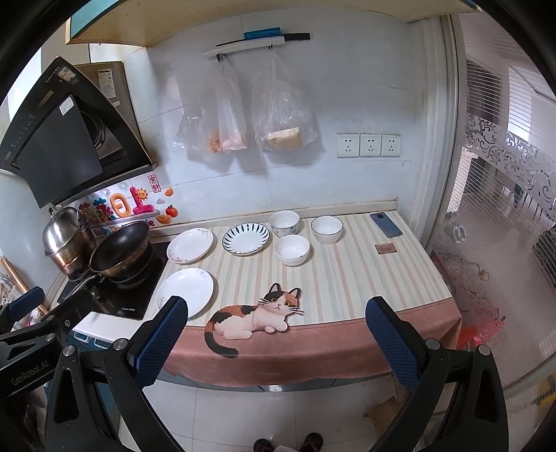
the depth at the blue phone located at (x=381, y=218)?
Somewhere near 81.5cm.
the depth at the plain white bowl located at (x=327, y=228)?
Somewhere near 76.6cm.
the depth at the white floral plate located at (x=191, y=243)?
Somewhere near 85.9cm.
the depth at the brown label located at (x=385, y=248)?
Somewhere near 69.5cm.
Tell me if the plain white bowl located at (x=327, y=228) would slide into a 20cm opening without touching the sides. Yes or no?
Yes
